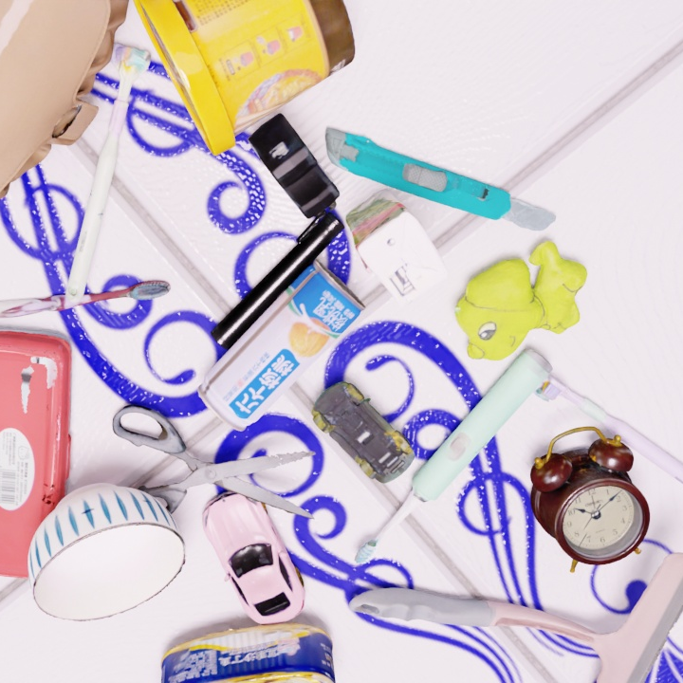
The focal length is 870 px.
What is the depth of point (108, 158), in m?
0.625
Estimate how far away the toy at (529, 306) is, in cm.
66.4
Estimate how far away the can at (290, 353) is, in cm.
65.7
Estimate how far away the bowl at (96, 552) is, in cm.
66.3
